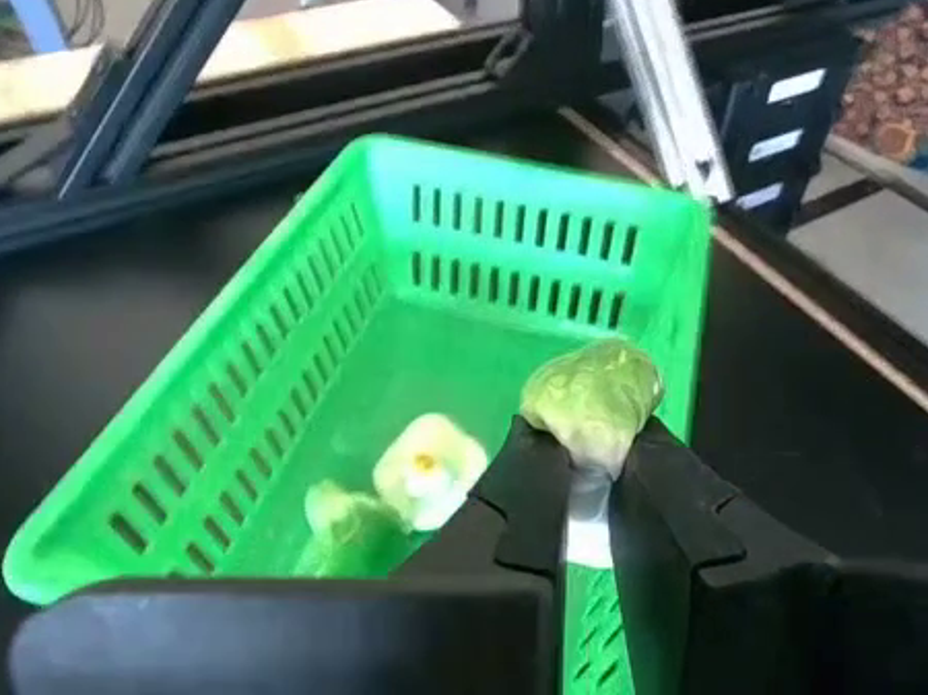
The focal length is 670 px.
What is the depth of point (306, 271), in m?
0.188
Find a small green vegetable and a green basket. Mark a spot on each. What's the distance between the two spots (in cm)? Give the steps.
Small green vegetable: pixel (590, 394), depth ≈ 9.8 cm
Green basket: pixel (252, 399), depth ≈ 17.2 cm
Gap across the image ≈ 8.0 cm
Depth gap = 17.2 - 9.8 = 7.4 cm
Distance = sqrt(gap across the image^2 + depth gap^2) = sqrt(8.0^2 + 7.4^2) = 10.9 cm
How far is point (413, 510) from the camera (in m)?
0.164
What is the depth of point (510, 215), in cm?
20.8
